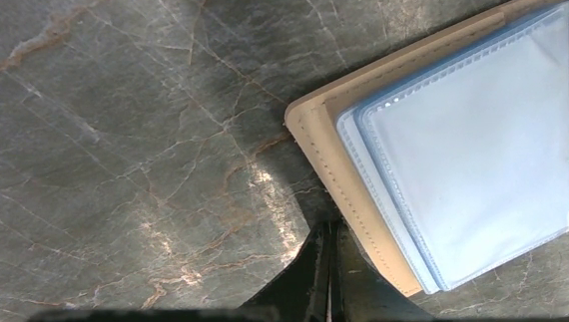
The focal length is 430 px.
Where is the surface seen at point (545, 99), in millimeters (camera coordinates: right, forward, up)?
(69, 108, 17)

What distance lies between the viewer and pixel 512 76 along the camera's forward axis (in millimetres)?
104

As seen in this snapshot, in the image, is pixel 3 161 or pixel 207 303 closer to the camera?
pixel 3 161

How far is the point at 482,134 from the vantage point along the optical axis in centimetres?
11.3

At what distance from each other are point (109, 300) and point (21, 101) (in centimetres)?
8.8

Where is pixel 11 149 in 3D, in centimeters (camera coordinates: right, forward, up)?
(-6.9, 11.9, 0.3)

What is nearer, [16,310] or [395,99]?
[395,99]

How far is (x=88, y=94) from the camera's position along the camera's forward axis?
0.359 ft

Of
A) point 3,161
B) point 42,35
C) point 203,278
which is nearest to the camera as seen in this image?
point 42,35

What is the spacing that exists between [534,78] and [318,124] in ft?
0.186

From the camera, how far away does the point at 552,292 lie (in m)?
0.192

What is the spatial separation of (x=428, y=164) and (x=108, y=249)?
10.6cm

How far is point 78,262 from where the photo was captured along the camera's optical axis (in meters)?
0.151

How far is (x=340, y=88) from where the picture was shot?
0.108 m

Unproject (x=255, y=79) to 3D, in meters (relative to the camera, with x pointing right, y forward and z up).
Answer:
(-0.007, 0.109, 0.020)

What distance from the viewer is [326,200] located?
13.9cm

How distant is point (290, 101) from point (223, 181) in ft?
0.112

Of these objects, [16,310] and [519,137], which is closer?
[519,137]

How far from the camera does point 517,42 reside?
0.099 meters

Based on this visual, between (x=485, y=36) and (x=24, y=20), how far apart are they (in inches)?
4.02

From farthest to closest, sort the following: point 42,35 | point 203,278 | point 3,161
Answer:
point 203,278, point 3,161, point 42,35

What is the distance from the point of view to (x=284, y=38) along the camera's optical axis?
10.2 cm

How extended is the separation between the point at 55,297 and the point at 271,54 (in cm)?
12.4
